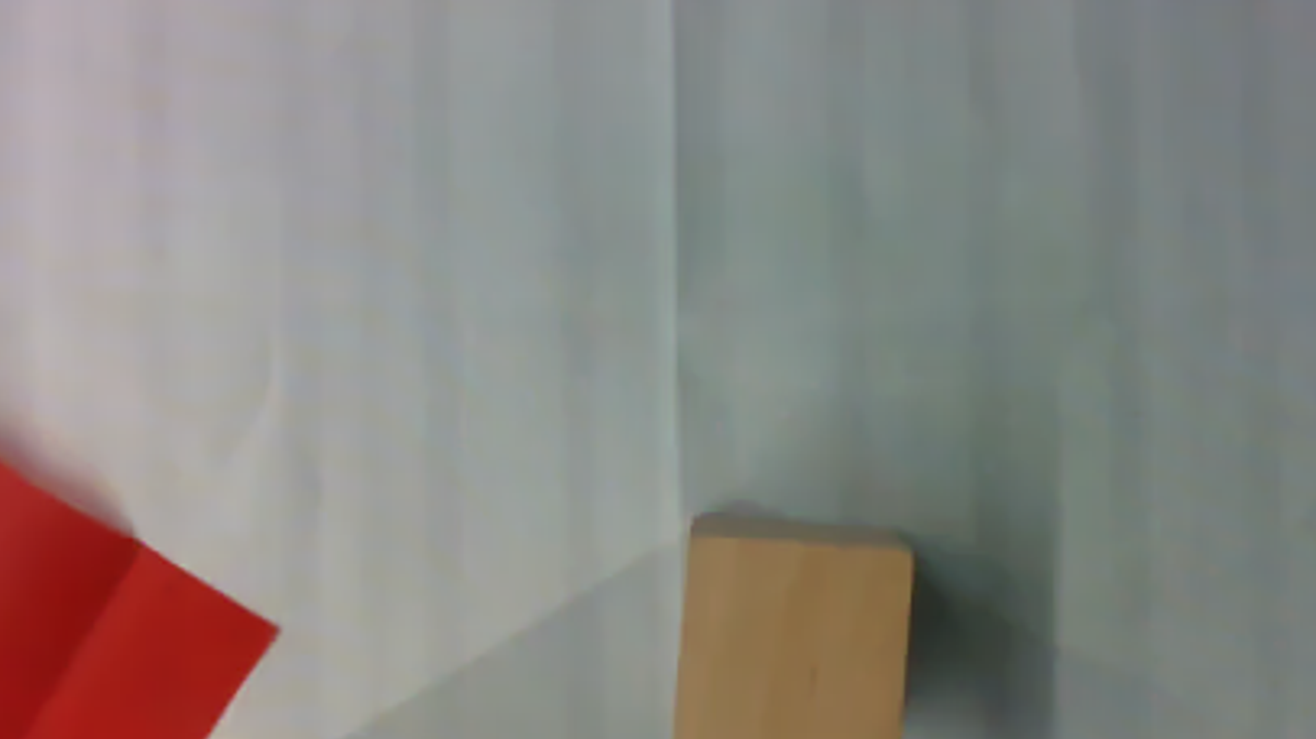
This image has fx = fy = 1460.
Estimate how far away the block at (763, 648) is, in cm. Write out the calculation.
Physical span ≈ 5.6 cm
Endpoints: (683, 643), (906, 659)
Span in pixels = √((906 − 683)² + (659 − 643)²) = 224 px
Depth = focal length × physical span / span in pixels = 1460 × 5.6 / 224 = 36.5 cm
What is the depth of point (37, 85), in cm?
42.1
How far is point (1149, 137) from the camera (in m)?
0.428
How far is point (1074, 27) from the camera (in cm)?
42.8
